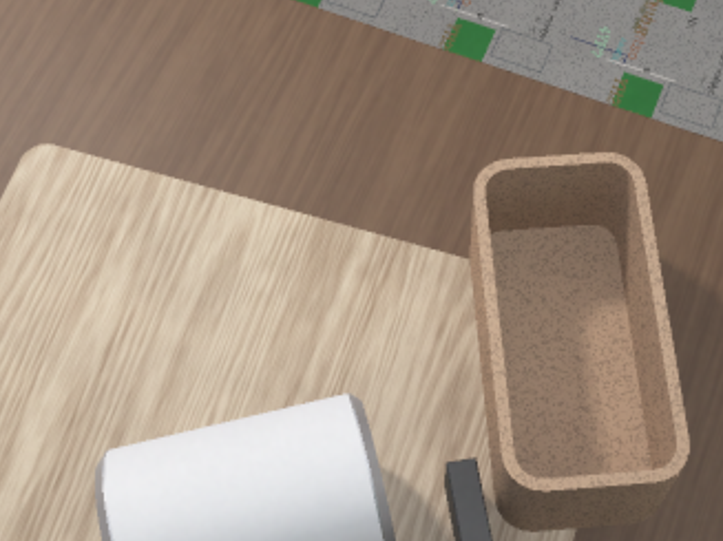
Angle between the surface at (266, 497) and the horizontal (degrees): 13°
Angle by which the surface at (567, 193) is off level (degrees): 90°
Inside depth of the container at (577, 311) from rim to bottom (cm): 6.0 cm
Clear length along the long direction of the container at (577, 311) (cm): 14.2 cm
